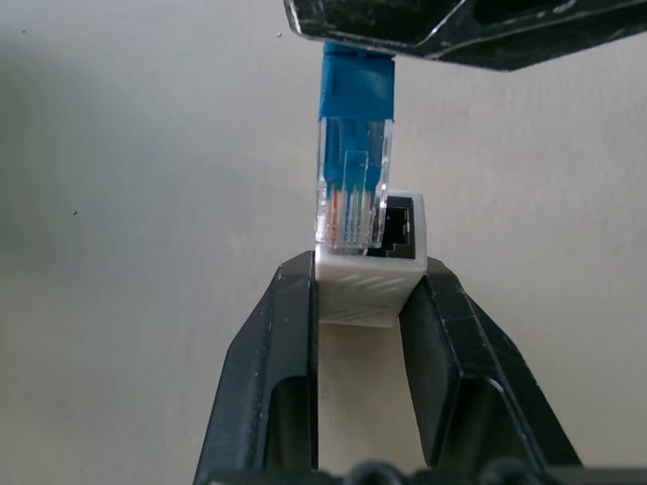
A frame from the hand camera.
From the look of it, the tiny white plastic coupler located at <369, 275> is 7.7 cm from the camera.
Of the spot at pixel <373, 281> and the spot at pixel <236, 210>, nearest the camera position is the spot at pixel <373, 281>.
In the depth comparison of the spot at pixel <239, 394> and the spot at pixel <193, 205>, the closer one is the spot at pixel <239, 394>.
Straight-line distance, the tiny white plastic coupler located at <369, 275> to the spot at pixel <239, 394>: 3.2 cm.
In the real scene, the spot at pixel <236, 210> and the spot at pixel <195, 99> are separated by 4.3 cm, point to point.
The distance from the spot at pixel <373, 281> to the spot at pixel <161, 78> is 10.1 cm.
When the spot at pixel <334, 141> and the spot at pixel <195, 99> are compared by distance to the camera, the closer is the spot at pixel <334, 141>.
From the viewpoint of this photo, the spot at pixel <161, 78> is 12.9 cm away.
